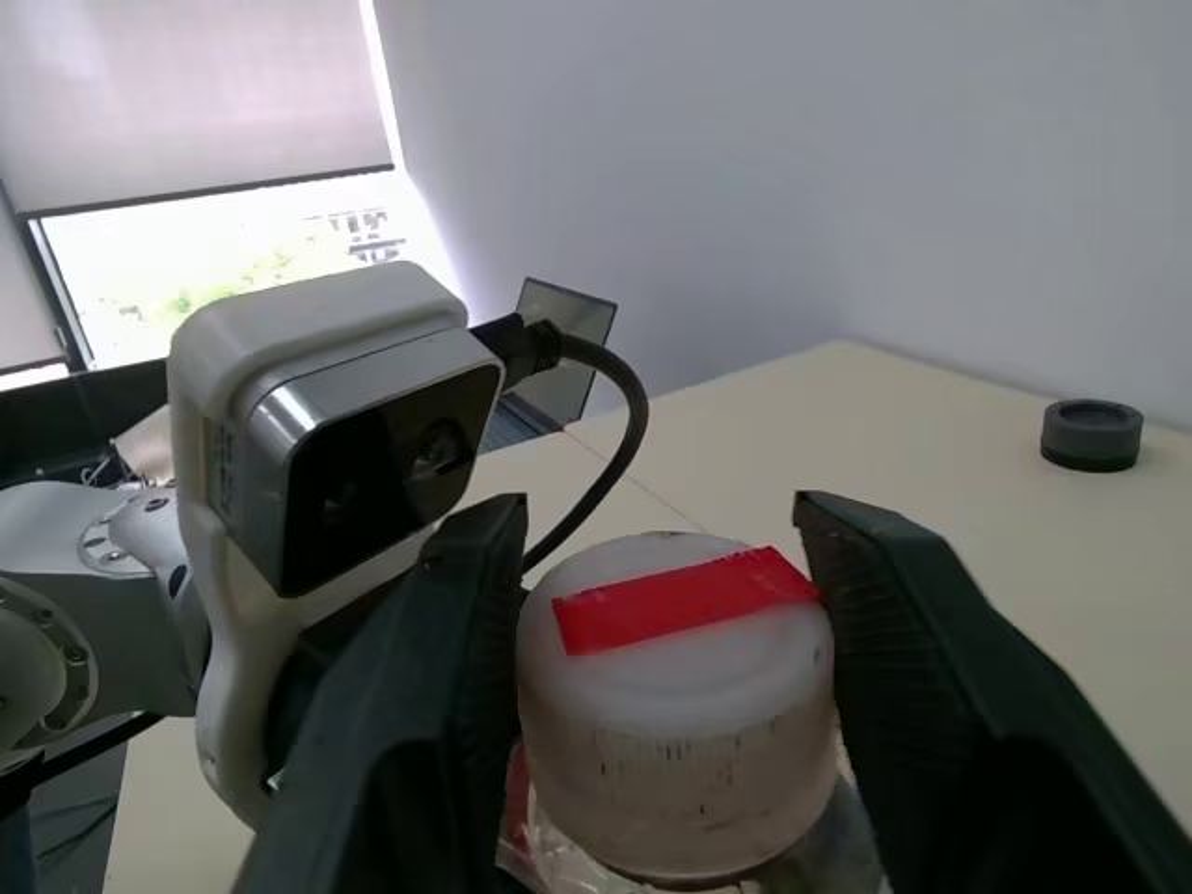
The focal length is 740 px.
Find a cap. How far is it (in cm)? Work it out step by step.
Location: (675, 699)
Edges: (522, 715), (832, 704)
Apparent size = √((832 - 522)² + (715 - 704)²) = 310 px
Actual size ≈ 3.5 cm
Distance from the camera = focal length · actual size / apparent size = 740 · 3.5 / 310 = 8.4 cm
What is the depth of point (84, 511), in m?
0.199
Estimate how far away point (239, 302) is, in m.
0.101
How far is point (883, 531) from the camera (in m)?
0.078
